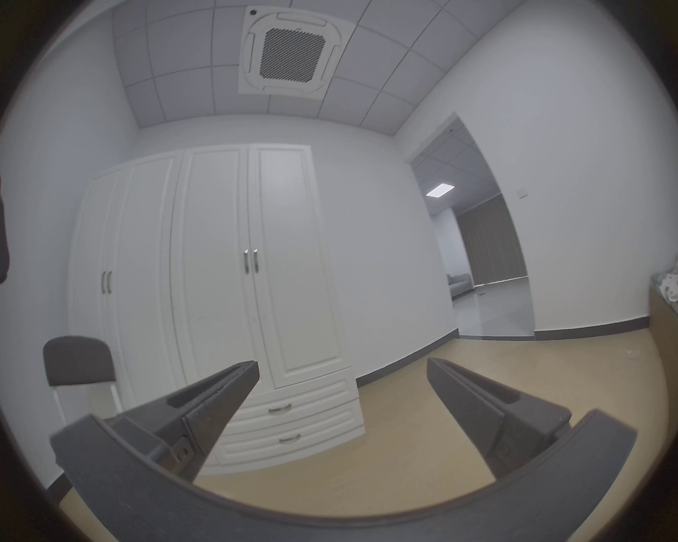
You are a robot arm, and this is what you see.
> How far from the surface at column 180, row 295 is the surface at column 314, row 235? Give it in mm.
714 millimetres.
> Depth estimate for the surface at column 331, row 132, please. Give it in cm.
187.1 centimetres.
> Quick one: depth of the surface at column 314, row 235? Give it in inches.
37.4 inches.
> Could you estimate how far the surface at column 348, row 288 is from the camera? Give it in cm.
154.5 centimetres.
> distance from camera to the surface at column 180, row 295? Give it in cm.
65.6 centimetres.
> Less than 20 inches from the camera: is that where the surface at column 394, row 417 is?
No.
